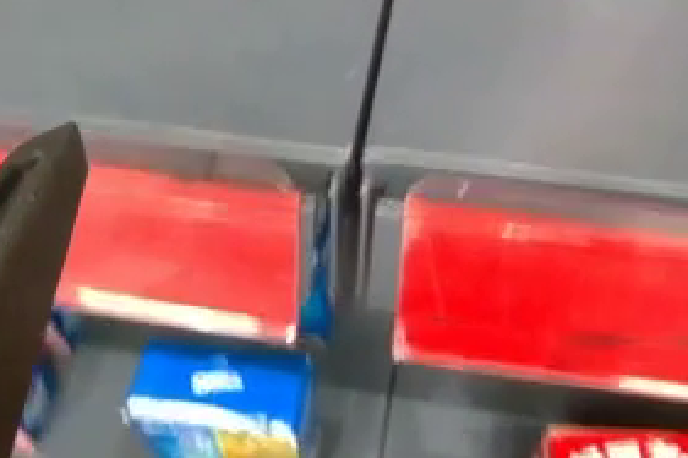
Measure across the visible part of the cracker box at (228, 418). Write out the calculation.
True size: about 10.7 cm
Endpoints: (125, 411), (308, 424)
Apparent size = sqrt((308 - 125)^2 + (424 - 411)^2) = 183 px
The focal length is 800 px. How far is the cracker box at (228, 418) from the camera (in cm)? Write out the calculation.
Depth = focal length * true size / apparent size = 800 * 10.7 / 183 = 46.8 cm
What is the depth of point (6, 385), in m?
0.09
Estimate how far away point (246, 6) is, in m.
0.22
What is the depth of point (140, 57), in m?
0.21
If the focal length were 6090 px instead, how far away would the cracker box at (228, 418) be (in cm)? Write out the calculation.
Depth = focal length * true size / apparent size = 6090 * 10.7 / 183 = 356.1 cm
